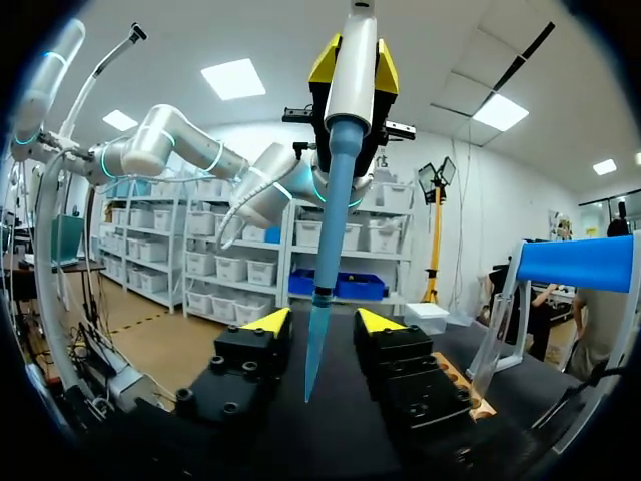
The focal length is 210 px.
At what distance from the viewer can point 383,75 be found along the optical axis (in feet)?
0.372

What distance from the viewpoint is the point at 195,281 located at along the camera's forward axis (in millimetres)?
2269

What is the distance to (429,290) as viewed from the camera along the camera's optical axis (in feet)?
5.500

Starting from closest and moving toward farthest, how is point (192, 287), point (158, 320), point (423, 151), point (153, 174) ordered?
point (153, 174) → point (158, 320) → point (192, 287) → point (423, 151)

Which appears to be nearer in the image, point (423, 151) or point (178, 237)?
point (178, 237)

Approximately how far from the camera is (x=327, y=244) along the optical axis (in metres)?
0.089

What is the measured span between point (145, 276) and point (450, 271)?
3.942 m

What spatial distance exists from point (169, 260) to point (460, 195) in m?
3.660

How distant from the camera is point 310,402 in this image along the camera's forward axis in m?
0.244

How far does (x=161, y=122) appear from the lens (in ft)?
1.143

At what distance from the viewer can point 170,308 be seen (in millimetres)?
1900

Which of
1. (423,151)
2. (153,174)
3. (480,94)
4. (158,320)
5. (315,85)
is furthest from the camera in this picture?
(423,151)

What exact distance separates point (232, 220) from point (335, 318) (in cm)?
167.2

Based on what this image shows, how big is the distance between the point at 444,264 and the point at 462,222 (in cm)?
59.6

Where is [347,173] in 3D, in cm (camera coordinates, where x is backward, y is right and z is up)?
(-9.0, 1.0, 2.7)

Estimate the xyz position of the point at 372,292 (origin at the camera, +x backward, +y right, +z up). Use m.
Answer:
(-1.763, 0.411, -0.500)

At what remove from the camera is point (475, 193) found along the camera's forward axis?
2.324 m

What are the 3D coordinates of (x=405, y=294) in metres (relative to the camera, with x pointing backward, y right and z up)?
(-1.947, 0.801, -0.594)

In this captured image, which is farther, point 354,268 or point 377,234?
point 354,268

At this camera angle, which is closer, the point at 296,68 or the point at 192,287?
the point at 296,68

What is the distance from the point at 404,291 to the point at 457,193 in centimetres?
146.9

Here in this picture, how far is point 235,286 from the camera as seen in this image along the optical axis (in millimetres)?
1899

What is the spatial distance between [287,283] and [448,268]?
191.4cm
